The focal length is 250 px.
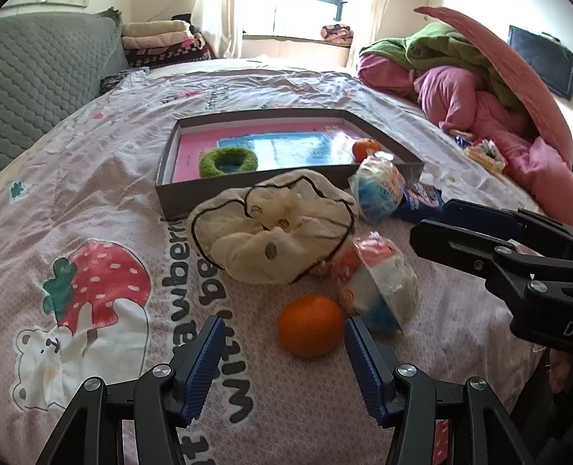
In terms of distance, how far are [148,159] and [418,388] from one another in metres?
0.38

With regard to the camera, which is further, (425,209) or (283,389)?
(425,209)

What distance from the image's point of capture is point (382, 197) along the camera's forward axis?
0.674 ft

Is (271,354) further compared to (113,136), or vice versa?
(113,136)

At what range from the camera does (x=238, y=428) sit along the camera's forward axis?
0.10 m

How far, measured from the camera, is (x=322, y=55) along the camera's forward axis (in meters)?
2.48

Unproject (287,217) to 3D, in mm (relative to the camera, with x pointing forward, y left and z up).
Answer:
(173, -1, 10)

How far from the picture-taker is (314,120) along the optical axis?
431mm

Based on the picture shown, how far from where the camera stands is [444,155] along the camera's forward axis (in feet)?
1.37

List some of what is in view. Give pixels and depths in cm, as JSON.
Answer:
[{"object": "hat", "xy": [275, 230], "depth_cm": 14.3}, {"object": "bedspread", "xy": [87, 204], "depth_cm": 23.5}]

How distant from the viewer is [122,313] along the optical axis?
139 millimetres

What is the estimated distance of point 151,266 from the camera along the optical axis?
6.78 inches

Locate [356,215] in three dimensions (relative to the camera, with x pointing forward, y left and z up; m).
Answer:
(0.148, -0.042, 0.011)

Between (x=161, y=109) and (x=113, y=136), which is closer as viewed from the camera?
(x=113, y=136)

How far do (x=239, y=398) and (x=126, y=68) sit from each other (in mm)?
2027

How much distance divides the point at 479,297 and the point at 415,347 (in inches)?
3.70

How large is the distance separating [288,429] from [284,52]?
3.15 metres

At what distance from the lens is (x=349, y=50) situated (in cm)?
245.1
